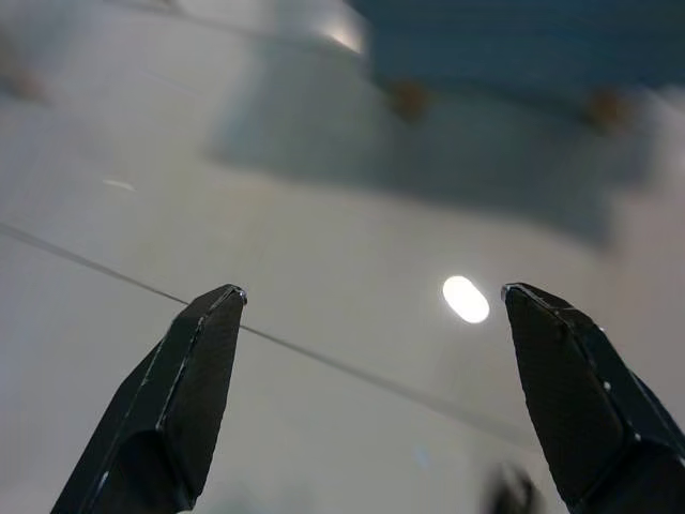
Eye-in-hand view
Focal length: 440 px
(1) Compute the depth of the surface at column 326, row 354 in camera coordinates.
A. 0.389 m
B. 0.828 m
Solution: B
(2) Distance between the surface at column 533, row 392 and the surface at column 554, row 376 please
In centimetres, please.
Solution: 1.1 cm.
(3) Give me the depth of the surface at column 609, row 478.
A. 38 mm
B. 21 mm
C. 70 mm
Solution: C
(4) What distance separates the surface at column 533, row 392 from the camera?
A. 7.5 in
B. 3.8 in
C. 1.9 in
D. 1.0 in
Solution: B
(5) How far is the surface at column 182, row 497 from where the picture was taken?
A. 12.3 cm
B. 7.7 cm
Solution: B
